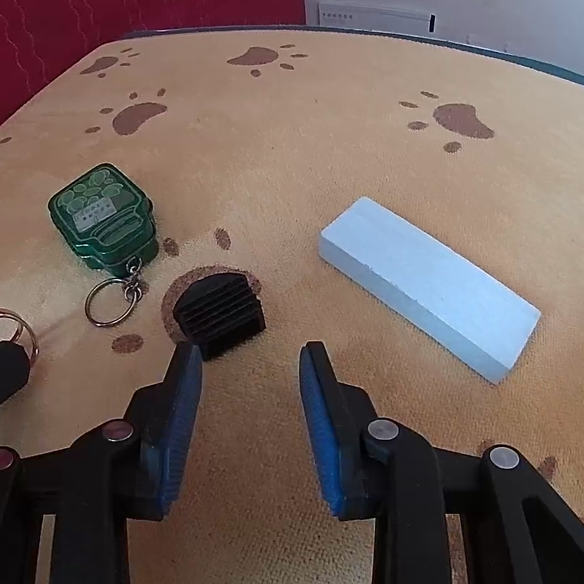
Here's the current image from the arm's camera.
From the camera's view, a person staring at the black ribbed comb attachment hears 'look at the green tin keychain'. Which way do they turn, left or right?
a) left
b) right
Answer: a
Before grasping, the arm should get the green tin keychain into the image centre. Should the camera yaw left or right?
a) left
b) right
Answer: a
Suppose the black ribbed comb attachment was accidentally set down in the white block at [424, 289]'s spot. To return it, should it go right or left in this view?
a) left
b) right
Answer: a
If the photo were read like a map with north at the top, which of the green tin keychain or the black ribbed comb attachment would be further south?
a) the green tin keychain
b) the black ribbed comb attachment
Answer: b
